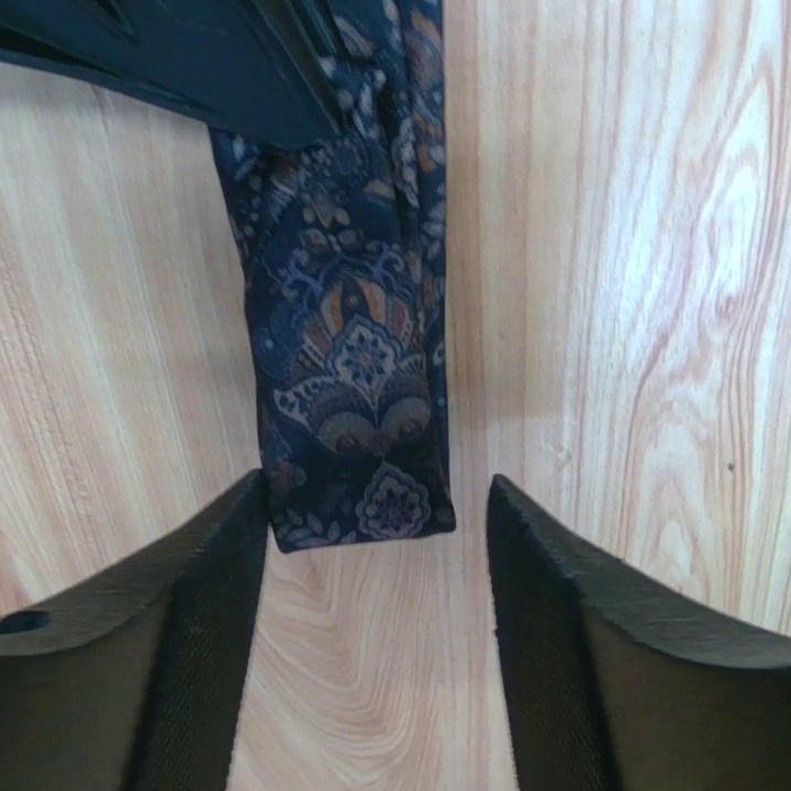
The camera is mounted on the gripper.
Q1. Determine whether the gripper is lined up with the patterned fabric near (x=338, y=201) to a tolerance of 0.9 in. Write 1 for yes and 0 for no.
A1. 0

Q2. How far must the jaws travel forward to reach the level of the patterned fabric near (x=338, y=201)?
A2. 3.1 cm

